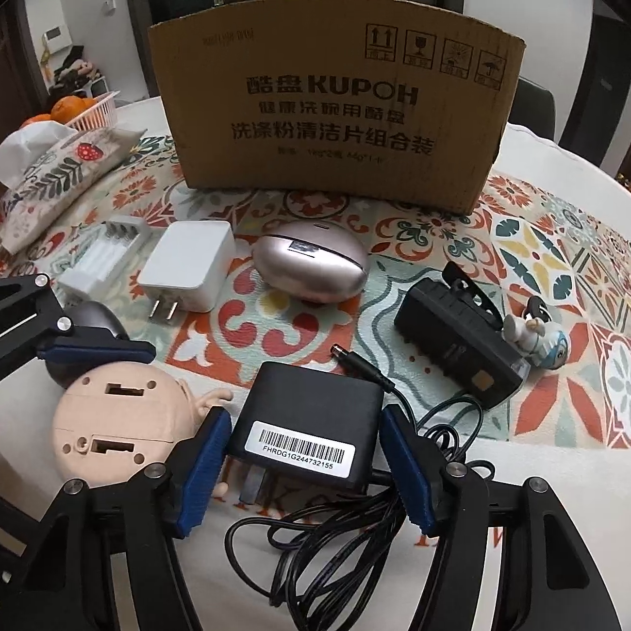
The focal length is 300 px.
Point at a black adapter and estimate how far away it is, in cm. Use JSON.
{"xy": [309, 427], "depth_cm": 9.7}
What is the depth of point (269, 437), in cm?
9.6
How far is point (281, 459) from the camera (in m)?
0.091
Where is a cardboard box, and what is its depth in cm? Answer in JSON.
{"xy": [339, 107], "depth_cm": 13.6}
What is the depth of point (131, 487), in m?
0.062
